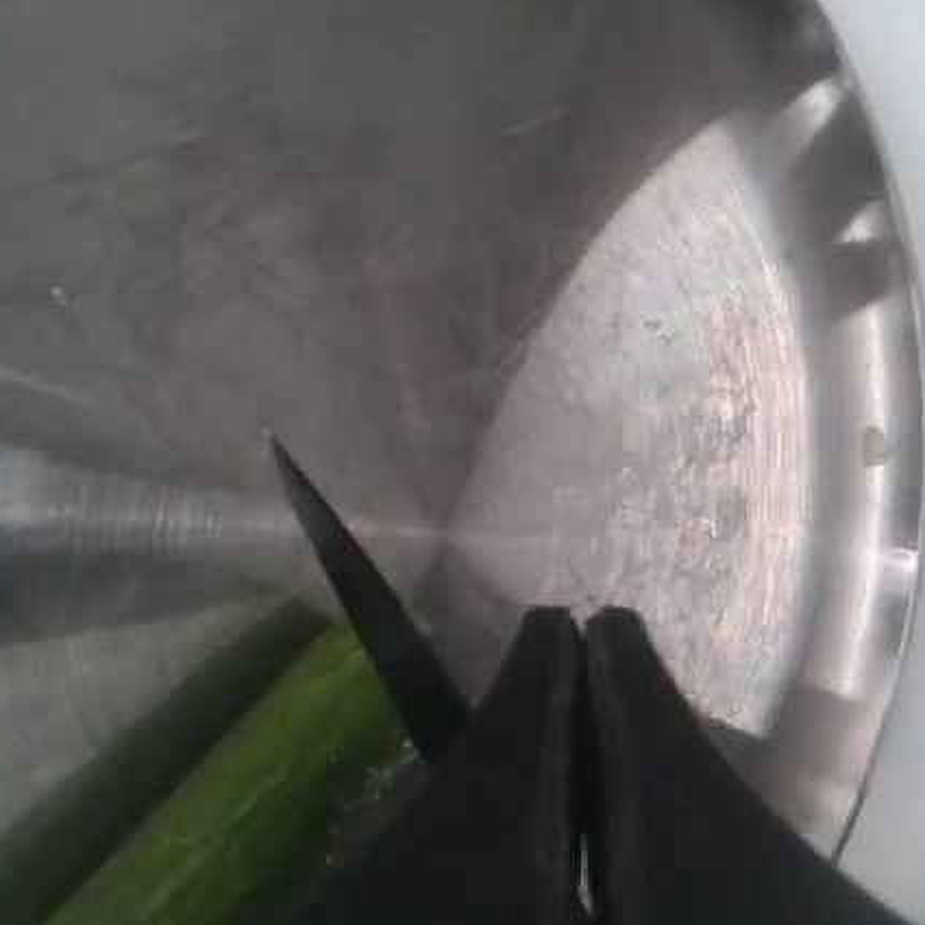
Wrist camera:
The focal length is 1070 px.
The arm brings its fingertips to the vegetable at <247, 802> by translating the gripper 1.8 inches to the left, 1.3 inches down and 0.8 inches forward.
